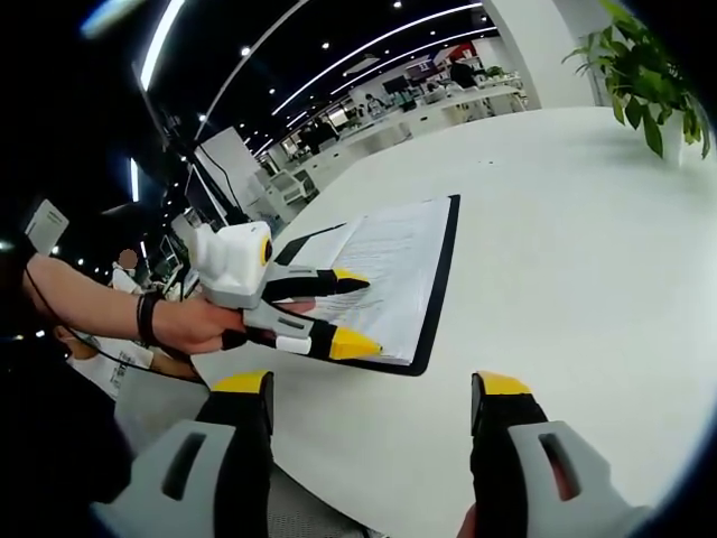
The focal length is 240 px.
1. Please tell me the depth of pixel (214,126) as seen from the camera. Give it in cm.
331 cm
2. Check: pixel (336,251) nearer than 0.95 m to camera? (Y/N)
Y
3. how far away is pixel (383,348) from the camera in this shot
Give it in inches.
9 in
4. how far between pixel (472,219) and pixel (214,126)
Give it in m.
5.25 m
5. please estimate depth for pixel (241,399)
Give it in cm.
10 cm
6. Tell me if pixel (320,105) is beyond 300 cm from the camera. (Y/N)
Y
